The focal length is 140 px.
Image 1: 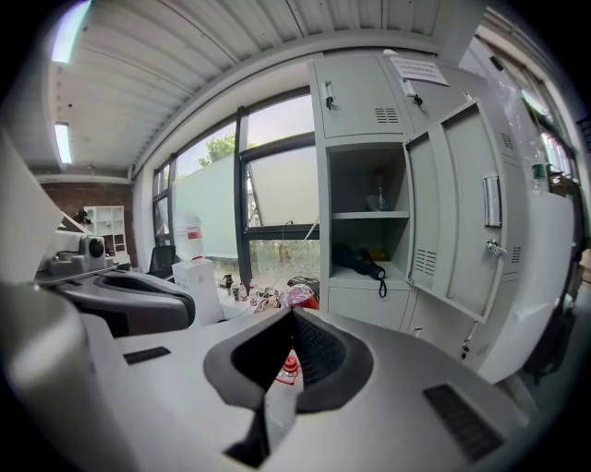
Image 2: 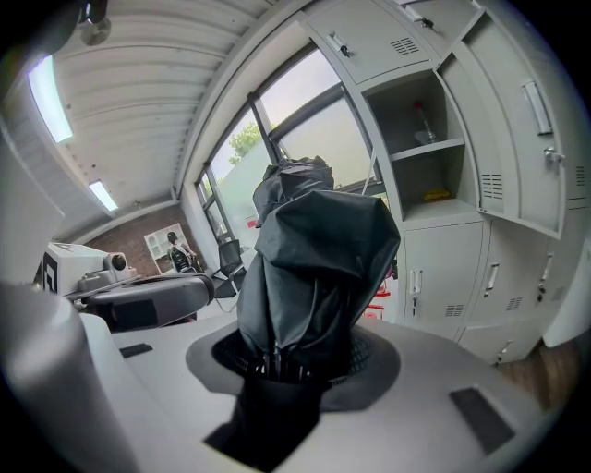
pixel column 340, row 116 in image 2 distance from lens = 927 millimeters
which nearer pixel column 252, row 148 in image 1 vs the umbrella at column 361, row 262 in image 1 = The umbrella at column 361, row 262 in image 1
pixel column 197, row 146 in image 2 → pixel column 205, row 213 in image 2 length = 1612 millimeters
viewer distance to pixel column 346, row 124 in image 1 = 357 millimeters
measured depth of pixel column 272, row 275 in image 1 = 1460 millimeters
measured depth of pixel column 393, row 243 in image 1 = 529 millimeters
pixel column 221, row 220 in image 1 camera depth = 1559 millimeters
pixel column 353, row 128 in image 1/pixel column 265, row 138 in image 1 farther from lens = Pixel column 265, row 138 in image 1
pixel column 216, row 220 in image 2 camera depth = 2846 millimeters
